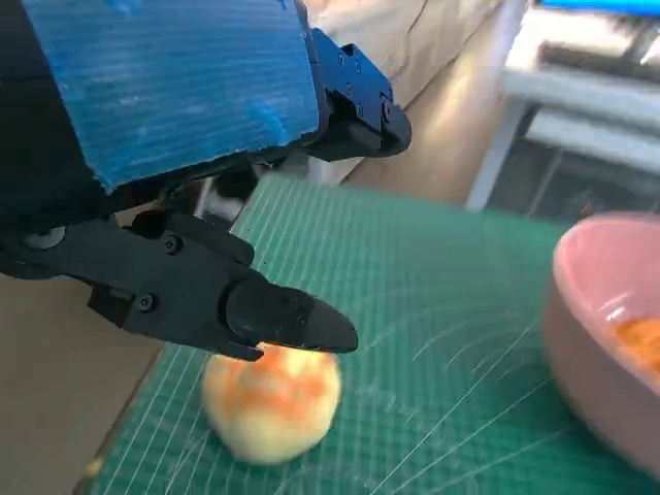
Determine whether point (534,405) is positioned farther from the camera than the round bread. Format: JSON
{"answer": true}

